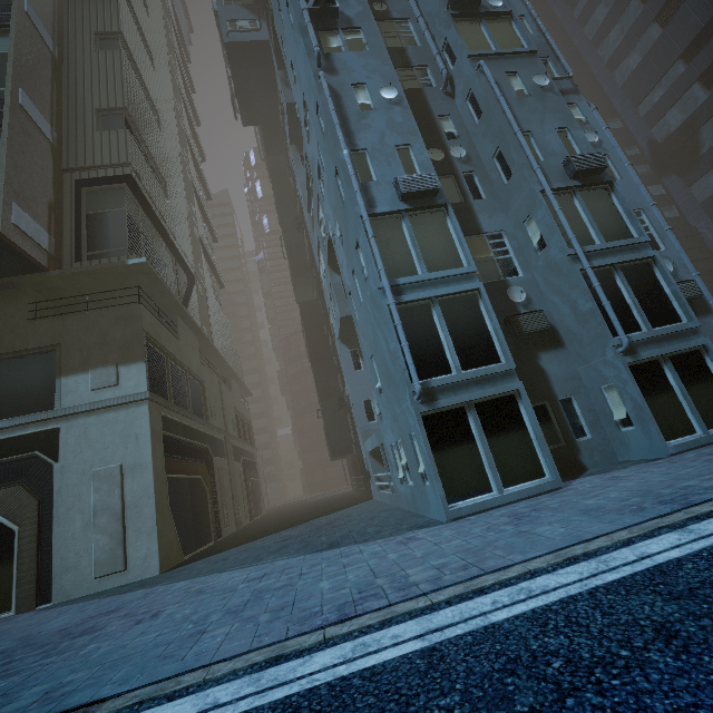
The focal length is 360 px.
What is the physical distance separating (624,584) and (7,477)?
1725cm

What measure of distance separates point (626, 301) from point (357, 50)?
1295cm

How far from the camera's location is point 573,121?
42.3ft

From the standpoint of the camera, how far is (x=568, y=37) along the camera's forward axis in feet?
105

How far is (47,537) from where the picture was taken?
11.9 meters

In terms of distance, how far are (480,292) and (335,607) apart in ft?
27.5

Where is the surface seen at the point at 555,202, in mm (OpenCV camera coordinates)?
(6162, -4781, 11047)

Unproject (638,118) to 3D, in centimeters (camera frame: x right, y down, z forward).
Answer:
(2211, -1862, 2791)

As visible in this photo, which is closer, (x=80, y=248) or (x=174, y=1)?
(x=80, y=248)

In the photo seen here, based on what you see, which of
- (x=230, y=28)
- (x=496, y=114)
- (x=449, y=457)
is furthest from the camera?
(x=230, y=28)

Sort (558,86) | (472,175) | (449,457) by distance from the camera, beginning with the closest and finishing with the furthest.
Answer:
(449,457) → (472,175) → (558,86)

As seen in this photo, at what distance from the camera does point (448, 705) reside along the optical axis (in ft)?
7.82

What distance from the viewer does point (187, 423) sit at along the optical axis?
57.2ft

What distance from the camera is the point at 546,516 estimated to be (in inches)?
250

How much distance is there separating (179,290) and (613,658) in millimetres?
25170

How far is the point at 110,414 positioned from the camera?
13.3m

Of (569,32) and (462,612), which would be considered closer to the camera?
(462,612)

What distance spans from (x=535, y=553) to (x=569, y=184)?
11805 mm

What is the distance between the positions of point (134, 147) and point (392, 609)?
22880 mm

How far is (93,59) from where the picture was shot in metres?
19.2

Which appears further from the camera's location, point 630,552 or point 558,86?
point 558,86

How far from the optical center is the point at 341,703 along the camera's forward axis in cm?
270

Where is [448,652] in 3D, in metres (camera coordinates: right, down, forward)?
(0.78, 2.50, 3.01)
